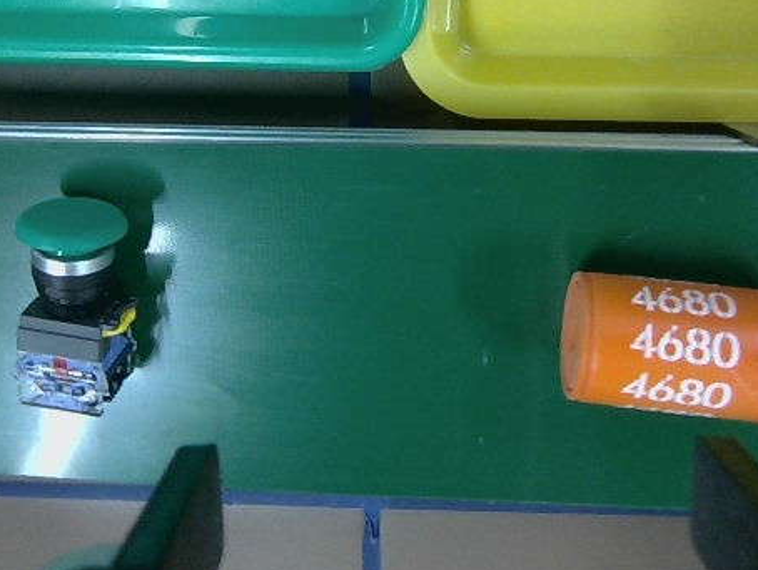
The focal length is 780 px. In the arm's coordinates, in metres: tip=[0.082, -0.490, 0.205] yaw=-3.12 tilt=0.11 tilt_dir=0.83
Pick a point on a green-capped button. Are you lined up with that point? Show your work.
Green-capped button: pixel (62, 228)
Where the gripper would land: (453, 260)
Gap right in the picture ≈ -0.146 m
Gap up in the picture ≈ 0.017 m
Picture right, in the arm's axes = (cos(yaw), sin(yaw)) = (cos(-3.12), sin(-3.12)) = (-1.000, -0.022)
Picture up, in the arm's axes = (-sin(yaw), cos(yaw)) = (0.022, -1.000)
Move = gap right * picture right + gap up * picture up = -0.146 * (-1.000, -0.022) + 0.017 * (0.022, -1.000) = (0.146, -0.014) m
New position = tip + move = (0.082, -0.490) + (0.146, -0.014) = (0.228, -0.504) m
Length of the move = sqrt(0.146^2 + (-0.014)^2) = 0.147 m
Lined up (within 0.02 m)? 0.147 >= 0.02, so no
